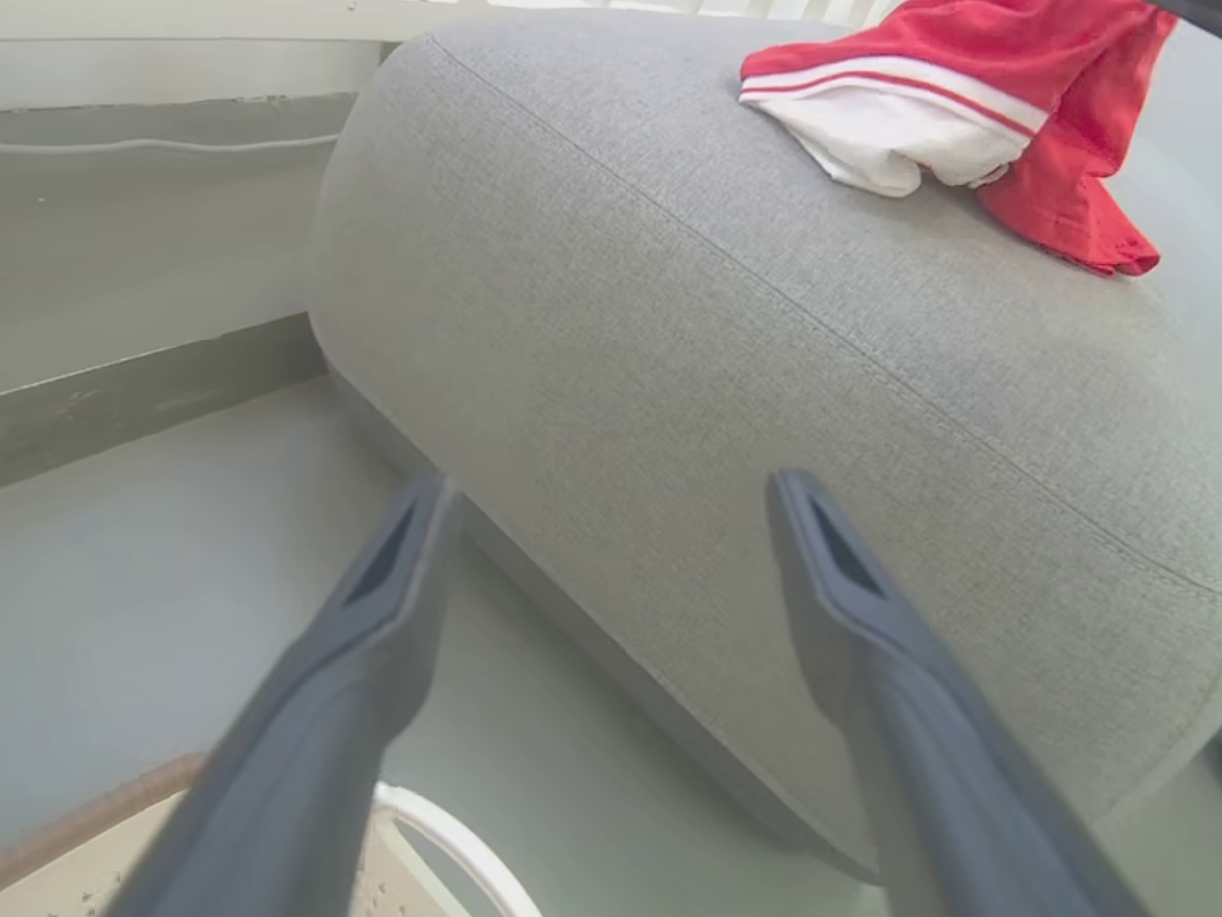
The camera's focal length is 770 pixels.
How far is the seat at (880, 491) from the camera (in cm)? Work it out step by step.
Real size ≈ 53.0 cm
Opposite edges: (356, 106), (1211, 734)
Size in the image = √((1211 - 356)² + (734 - 106)²) = 1061 px
Distance = focal length · real size / size in the image = 770 · 53.0 / 1061 = 38.5 cm
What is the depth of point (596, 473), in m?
0.404
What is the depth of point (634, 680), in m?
0.455
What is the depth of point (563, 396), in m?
0.402
